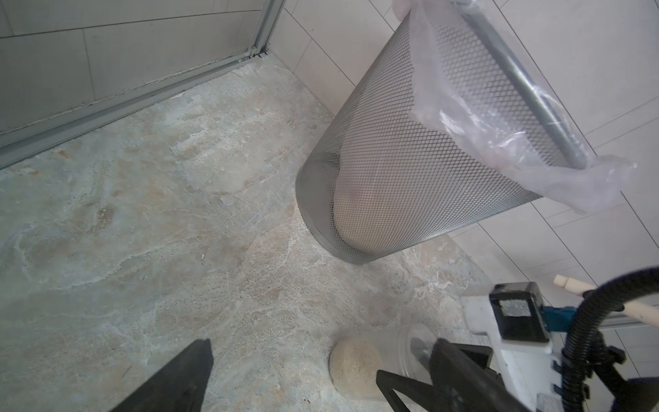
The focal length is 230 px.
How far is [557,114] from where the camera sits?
0.526ft

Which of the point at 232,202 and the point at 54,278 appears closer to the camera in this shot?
the point at 54,278

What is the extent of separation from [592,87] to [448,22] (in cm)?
48.3

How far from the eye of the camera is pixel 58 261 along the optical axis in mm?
192

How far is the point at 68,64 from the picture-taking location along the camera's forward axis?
0.782 feet

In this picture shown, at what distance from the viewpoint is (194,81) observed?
0.362m

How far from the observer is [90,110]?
0.886ft

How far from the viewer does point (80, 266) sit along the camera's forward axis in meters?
0.198

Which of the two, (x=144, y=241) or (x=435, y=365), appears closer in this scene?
(x=435, y=365)

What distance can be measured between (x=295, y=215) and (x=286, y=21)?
17.87 inches

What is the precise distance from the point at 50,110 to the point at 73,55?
0.197 ft

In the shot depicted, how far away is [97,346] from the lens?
0.184 m

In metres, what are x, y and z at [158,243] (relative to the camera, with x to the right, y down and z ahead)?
(-0.167, 0.027, 0.237)

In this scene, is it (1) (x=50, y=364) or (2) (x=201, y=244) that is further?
(2) (x=201, y=244)

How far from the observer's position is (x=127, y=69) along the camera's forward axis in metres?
0.293

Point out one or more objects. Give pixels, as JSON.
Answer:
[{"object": "metal mesh bin", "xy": [392, 179]}]

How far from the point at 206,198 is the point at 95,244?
4.26 inches

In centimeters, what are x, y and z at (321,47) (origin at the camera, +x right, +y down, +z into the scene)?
(0.2, -36.7, 53.7)
